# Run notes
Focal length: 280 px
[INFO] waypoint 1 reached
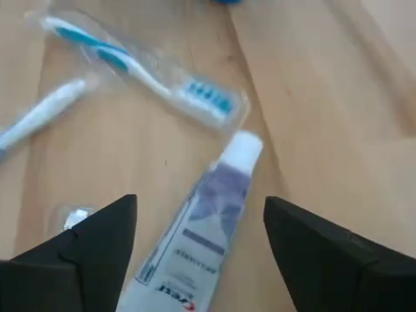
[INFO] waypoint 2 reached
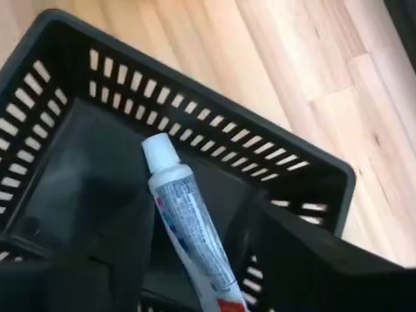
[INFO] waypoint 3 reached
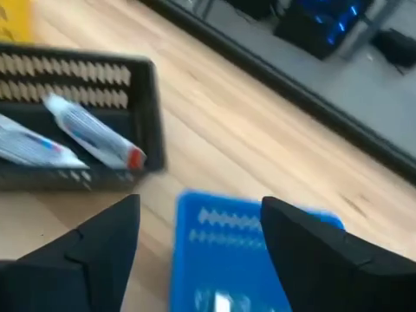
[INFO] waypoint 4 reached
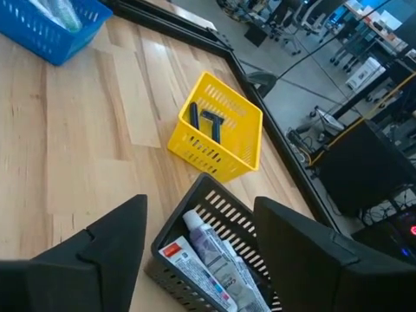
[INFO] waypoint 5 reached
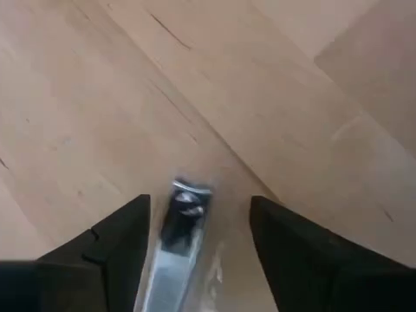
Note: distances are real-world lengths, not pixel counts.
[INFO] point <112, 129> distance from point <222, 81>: 5.2 centimetres.
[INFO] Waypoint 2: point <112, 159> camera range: 15.4 centimetres.
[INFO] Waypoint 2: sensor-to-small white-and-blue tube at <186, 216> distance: 13.7 centimetres.
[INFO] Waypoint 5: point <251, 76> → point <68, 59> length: 8.6 centimetres.
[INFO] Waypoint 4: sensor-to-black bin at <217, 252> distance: 27.0 centimetres.
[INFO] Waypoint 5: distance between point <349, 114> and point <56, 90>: 12.8 centimetres.
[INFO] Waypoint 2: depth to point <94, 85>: 14.7 centimetres.
